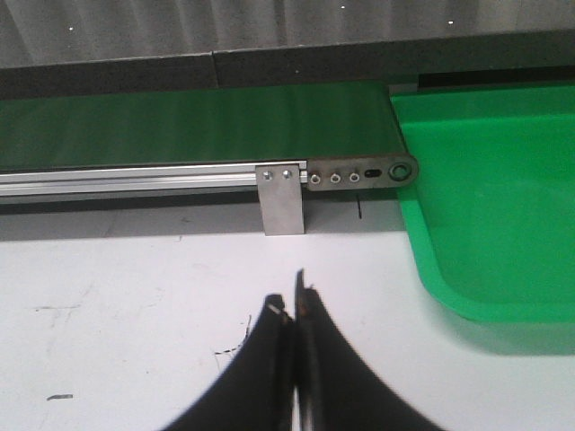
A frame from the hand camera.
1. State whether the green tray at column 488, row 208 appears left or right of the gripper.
Right.
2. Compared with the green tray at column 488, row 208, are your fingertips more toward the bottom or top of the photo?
Bottom.
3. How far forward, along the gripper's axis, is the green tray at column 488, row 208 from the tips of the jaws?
251 millimetres.
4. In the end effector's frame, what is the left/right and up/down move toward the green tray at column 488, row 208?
165 millimetres right, 63 millimetres down.
